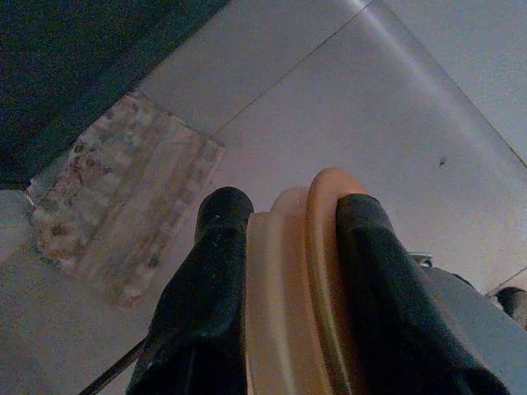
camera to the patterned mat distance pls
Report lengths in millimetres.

728

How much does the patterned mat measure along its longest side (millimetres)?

423

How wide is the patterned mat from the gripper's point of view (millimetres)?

290

